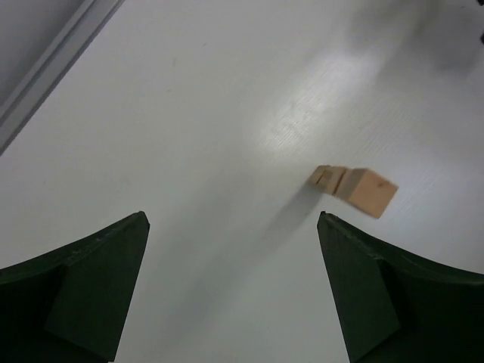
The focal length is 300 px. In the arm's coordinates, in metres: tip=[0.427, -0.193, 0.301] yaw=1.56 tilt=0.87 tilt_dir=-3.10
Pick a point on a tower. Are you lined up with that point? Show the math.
Tower: pixel (355, 190)
Where the gripper would land if lowered straight down: (251, 194)
Gap right in the image ≈ 0.086 m
Gap up in the image ≈ 0.011 m
Image right, in the arm's axes = (cos(yaw), sin(yaw)) = (cos(1.56), sin(1.56)) = (0.011, 1.000)
Image up, in the arm's axes = (-sin(yaw), cos(yaw)) = (-1.000, 0.011)
Move = gap right * image right + gap up * image up = 0.086 * (0.011, 1.000) + 0.011 * (-1.000, 0.011) = (-0.010, 0.086) m
Goal = tip + move = (0.427, -0.193) + (-0.010, 0.086) = (0.417, -0.107) m
Distance to move = sqrt((-0.010)^2 + 0.086^2) = 0.087 m
Lined up (within 0.02 m)? 0.087 >= 0.02, so no
